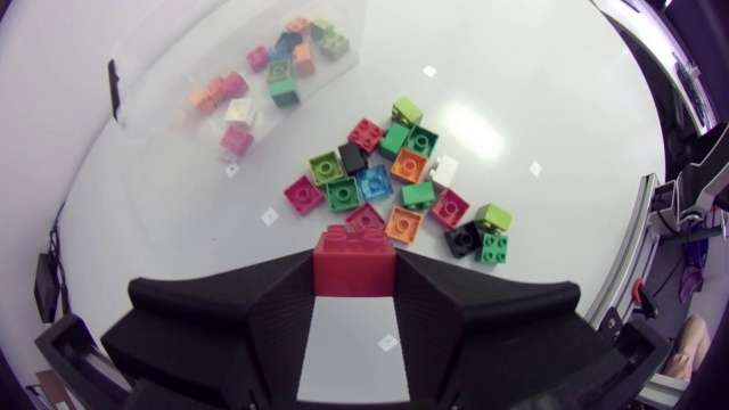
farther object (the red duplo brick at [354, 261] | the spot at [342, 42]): the spot at [342, 42]
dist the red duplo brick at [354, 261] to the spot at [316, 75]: 25.3cm
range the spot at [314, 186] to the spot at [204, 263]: 18.1cm
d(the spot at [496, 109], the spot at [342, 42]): 21.7cm
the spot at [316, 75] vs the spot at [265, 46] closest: the spot at [265, 46]
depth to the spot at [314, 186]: 26.9cm
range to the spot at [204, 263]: 28.2cm
